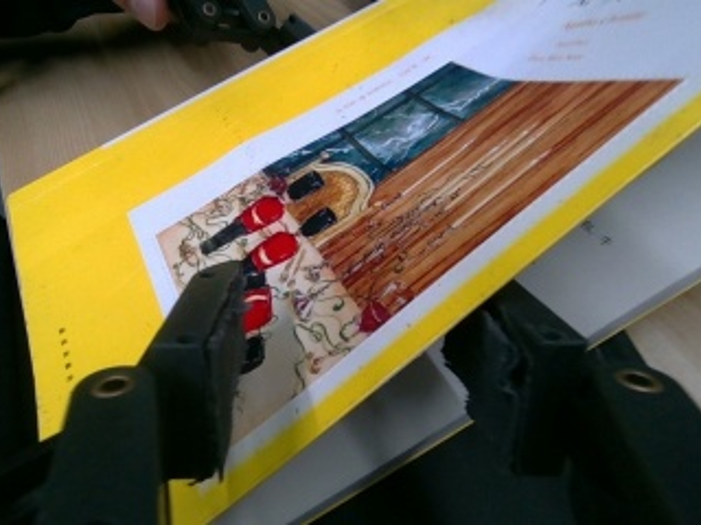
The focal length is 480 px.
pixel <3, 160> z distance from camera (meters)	0.25
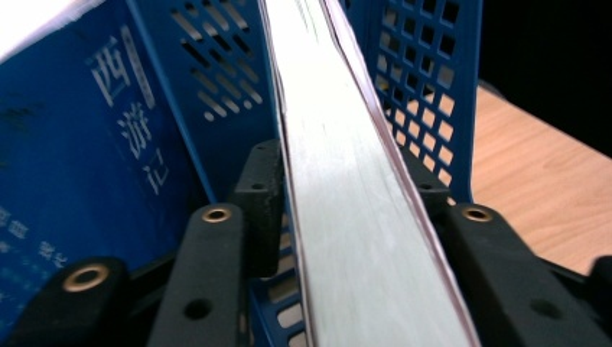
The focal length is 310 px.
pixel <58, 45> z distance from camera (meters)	0.11
